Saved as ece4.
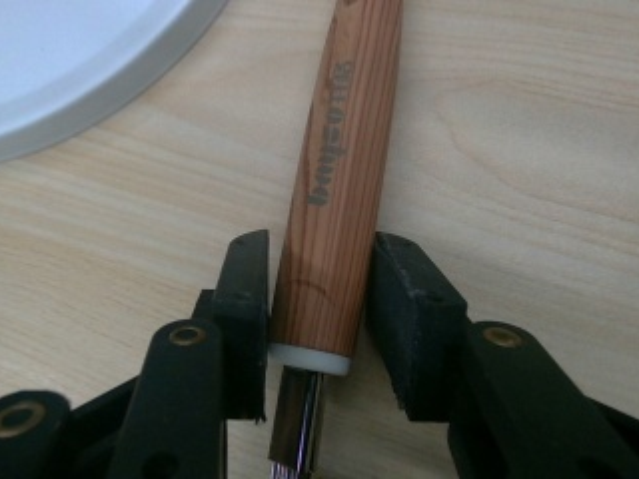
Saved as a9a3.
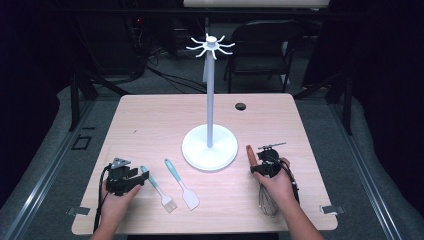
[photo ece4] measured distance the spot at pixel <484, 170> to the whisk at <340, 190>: 52 millimetres.
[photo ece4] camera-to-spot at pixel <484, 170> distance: 118 millimetres.
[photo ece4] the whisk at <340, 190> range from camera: 85 millimetres.
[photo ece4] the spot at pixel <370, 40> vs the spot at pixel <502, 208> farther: The spot at pixel <502, 208>.
